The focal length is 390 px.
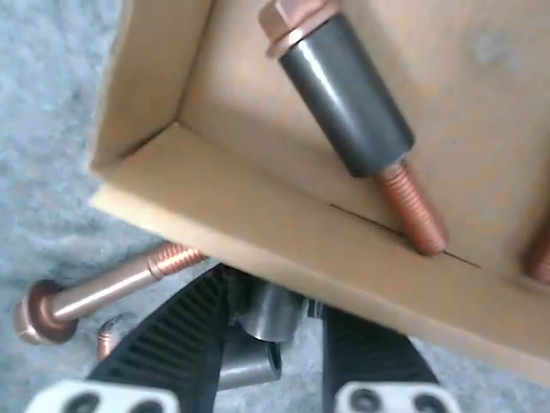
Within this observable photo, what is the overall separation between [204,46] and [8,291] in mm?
96

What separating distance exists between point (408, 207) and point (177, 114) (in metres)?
0.063

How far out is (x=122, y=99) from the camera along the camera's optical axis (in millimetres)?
68

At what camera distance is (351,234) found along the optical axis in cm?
9.3

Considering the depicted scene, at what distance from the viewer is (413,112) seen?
0.321ft

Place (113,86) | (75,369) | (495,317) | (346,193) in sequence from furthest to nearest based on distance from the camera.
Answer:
(75,369) > (346,193) > (495,317) > (113,86)

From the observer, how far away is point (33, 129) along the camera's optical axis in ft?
0.345

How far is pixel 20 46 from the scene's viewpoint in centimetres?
9.9

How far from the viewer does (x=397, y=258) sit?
92mm

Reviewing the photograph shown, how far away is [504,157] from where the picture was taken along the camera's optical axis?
10.1 cm

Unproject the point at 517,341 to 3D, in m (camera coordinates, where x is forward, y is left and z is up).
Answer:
(0.079, -0.047, -0.027)

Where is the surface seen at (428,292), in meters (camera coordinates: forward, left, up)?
(0.082, -0.031, -0.018)

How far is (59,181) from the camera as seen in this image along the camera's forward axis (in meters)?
0.109

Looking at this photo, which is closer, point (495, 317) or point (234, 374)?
point (495, 317)

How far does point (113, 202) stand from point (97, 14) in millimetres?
60

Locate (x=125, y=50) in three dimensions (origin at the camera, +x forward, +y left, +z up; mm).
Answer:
(62, 25, 25)

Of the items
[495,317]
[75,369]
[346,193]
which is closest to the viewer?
[495,317]

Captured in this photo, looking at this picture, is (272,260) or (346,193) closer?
(272,260)

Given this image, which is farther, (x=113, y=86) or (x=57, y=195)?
(x=57, y=195)

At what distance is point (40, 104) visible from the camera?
0.103 metres

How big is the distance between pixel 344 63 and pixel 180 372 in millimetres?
73

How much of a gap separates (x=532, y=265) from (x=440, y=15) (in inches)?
2.84

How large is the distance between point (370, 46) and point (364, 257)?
50 mm
